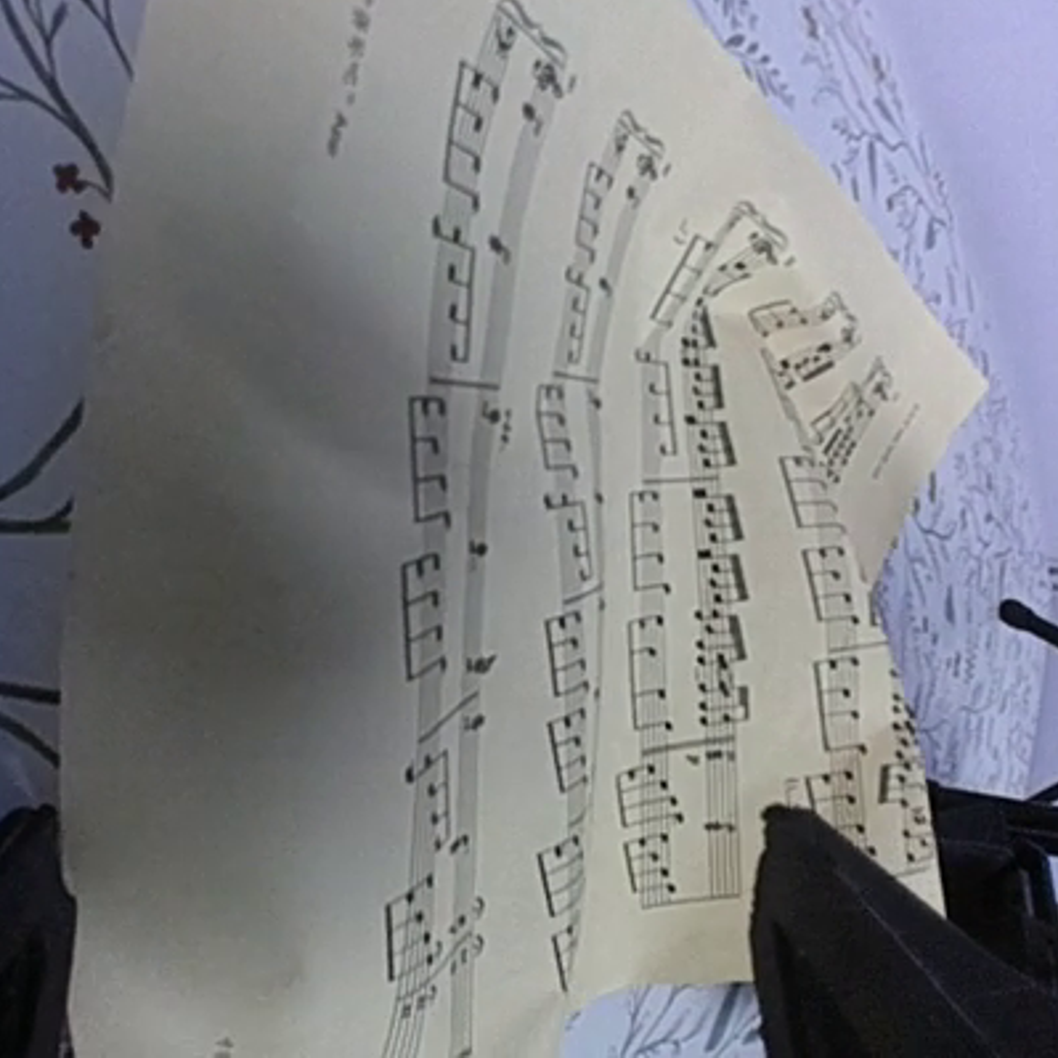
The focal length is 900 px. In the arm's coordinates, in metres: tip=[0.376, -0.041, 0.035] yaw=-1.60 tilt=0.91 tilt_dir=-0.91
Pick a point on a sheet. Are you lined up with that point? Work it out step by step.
Sheet: at (526, 409)
Where the gripper would land, going straight down: (276, 809)
Offset right in the image ~ 0.054 m
Offset up in the image ~ 0.057 m
Image right, in the arm's axes = (cos(yaw), sin(yaw)) = (cos(-1.60), sin(-1.60)) = (-0.029, -1.000)
Image up, in the arm's axes = (-sin(yaw), cos(yaw)) = (1.000, -0.029)
Move = offset right * image right + offset up * image up = 0.054 * (-0.029, -1.000) + 0.057 * (1.000, -0.029) = (0.055, -0.056) m
Target = tip + move = (0.376, -0.041) + (0.055, -0.056) = (0.431, -0.097) m
Distance to move = sqrt(0.055**2 + (-0.056)**2) = 0.078 m
Lined up (within 0.02 m)? 0.078 >= 0.02, so no
